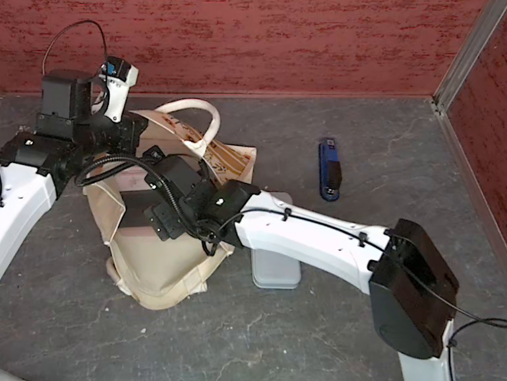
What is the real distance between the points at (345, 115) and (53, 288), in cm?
79.1
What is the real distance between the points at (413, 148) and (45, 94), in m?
0.894
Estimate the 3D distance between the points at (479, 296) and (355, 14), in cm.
63.0
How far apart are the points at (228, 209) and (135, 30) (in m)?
0.623
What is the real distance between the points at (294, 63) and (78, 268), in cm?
69.2
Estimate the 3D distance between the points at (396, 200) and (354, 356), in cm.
35.6
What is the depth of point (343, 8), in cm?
105.8
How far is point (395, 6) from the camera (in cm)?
105.6
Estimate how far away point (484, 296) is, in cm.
91.1
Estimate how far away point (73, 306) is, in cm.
89.1
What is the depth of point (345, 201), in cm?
104.2
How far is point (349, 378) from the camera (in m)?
0.818
